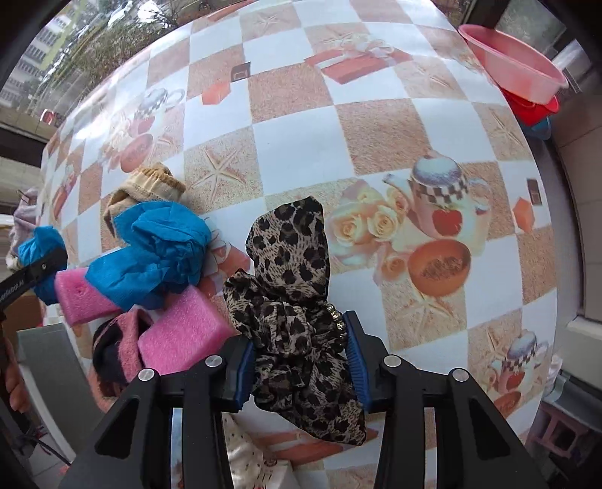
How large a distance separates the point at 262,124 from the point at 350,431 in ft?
0.690

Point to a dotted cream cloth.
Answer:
[245,454]

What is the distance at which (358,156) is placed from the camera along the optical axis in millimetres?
151

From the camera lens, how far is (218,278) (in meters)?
0.163

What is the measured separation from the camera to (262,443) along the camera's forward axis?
0.517 ft

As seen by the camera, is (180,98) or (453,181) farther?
(180,98)

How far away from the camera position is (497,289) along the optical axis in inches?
5.31

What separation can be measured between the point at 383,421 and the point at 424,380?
11.8cm

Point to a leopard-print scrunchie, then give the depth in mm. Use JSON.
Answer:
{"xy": [294, 285], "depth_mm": 97}

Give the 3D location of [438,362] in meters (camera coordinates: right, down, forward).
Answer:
(0.103, 0.080, 0.141)

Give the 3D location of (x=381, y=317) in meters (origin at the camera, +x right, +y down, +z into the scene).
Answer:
(0.053, 0.041, 0.148)

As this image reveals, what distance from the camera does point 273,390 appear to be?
90mm

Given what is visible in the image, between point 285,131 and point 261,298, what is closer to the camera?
point 261,298

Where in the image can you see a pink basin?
(516, 63)

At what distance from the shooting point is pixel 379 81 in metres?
0.147

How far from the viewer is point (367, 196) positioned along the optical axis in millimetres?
150

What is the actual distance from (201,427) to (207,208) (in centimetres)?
15.2

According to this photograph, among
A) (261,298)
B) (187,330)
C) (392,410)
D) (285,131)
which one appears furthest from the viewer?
(285,131)

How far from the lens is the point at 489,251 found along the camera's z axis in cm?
13.7

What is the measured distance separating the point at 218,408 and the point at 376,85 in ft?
0.758

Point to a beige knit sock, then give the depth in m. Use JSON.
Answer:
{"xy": [147, 186], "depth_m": 0.129}
